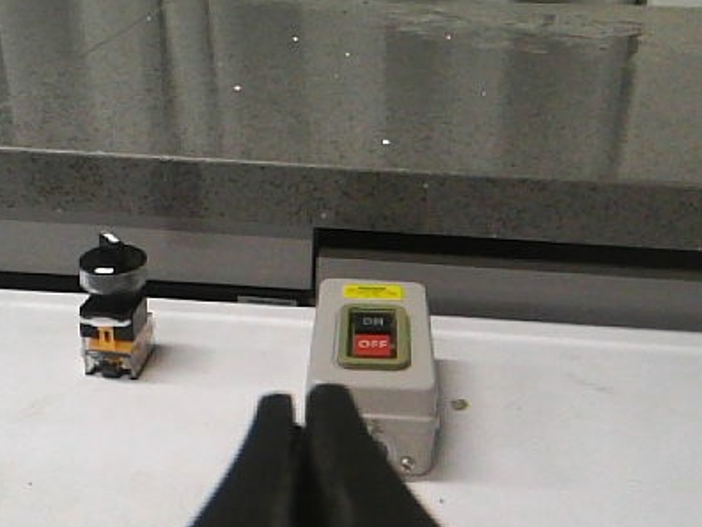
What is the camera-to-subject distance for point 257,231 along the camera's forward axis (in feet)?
1.725

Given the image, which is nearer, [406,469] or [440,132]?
[406,469]

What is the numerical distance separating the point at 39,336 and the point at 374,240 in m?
0.205

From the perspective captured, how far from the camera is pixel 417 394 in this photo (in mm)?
385

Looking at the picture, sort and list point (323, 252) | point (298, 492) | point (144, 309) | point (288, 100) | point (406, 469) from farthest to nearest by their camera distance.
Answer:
1. point (288, 100)
2. point (323, 252)
3. point (144, 309)
4. point (406, 469)
5. point (298, 492)

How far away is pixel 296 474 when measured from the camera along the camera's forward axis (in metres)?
0.090

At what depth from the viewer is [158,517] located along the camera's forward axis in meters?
0.375

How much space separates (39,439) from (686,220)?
359 millimetres

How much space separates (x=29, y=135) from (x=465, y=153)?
0.876 ft

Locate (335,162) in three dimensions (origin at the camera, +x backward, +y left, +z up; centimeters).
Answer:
(-50.5, 0.9, 5.9)

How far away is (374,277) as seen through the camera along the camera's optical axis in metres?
0.542

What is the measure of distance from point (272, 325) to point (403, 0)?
0.669 meters

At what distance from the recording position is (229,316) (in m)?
0.529

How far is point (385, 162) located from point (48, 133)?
208 mm

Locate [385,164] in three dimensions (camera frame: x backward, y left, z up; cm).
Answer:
(-50.6, -2.0, 5.8)

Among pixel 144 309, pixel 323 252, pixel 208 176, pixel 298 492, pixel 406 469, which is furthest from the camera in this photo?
pixel 323 252

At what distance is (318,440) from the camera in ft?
0.317

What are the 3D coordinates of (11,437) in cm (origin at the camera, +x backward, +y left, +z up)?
(-41.5, 16.2, -8.3)

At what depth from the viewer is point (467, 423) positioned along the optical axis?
1.464 ft

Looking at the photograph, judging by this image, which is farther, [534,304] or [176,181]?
[534,304]

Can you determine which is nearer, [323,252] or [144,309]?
[144,309]

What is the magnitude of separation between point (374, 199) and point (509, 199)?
75 mm

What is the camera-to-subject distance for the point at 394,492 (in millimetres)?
87
